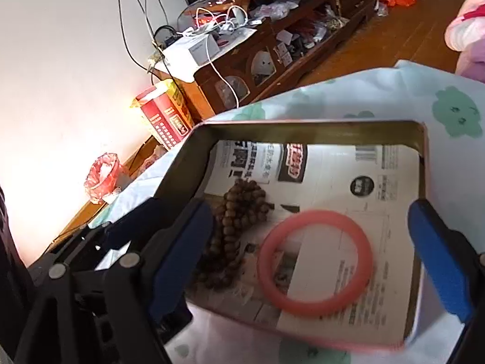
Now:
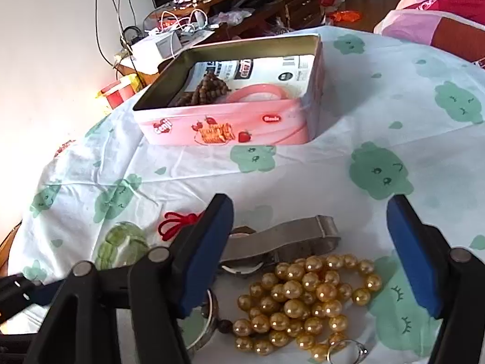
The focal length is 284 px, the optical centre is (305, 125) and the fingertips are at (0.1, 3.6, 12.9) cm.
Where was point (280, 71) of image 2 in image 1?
[353, 173]
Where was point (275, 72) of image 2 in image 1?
[345, 173]
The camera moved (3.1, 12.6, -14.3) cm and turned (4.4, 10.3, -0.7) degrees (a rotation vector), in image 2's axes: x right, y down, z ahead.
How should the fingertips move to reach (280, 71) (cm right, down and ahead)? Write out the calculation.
In image 1: (353, 173)
Lens distortion: small
With the camera's turn undone = (353, 173) rotated by (-4.4, -10.3, 0.7) degrees = (301, 195)
Shift in y = 195 − 71 = 124 px
Pixels from centre = 195 − 125 = 70 px
Depth = (focal length × move down − pixels from centre × move ahead) / shift = (284 × 12.6 − 70 × (-14.3)) / 124 = (3578.4 − (-1001)) / 124 = 4579.4 / 124 = 36.9 cm
Right of the camera = (x − centre x) × depth / focal length = (280 − 305) × 36.9 / 284 = -3.2 cm
Down from the camera = (y − centre y) × depth / focal length = (71 − 125) × 36.9 / 284 = -7.0 cm
Offset = (right, down, depth) − fingertips = (-3.2, -7.0, 36.9) − (0.1, 3.6, 12.9) = (-3.3, -10.6, 24.0) cm
Would closing now pinch that exact spot? no
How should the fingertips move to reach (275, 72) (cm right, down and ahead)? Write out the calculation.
In image 1: (345, 173)
Lens distortion: small
With the camera's turn undone = (345, 173) rotated by (-4.4, -10.3, 0.7) degrees = (293, 195)
Shift in y = 195 − 72 = 123 px
Pixels from centre = 195 − 125 = 70 px
Depth = (focal length × move down − pixels from centre × move ahead) / shift = (284 × 12.6 − 70 × (-14.3)) / 123 = (3578.4 − (-1001)) / 123 = 4579.4 / 123 = 37.2 cm
Right of the camera ≈ -4.0 cm
Down from the camera ≈ -7.1 cm
Offset = (right, down, depth) − fingertips = (-4.0, -7.1, 37.2) − (0.1, 3.6, 12.9) = (-4.1, -10.7, 24.3) cm
Would closing now pinch that exact spot? no
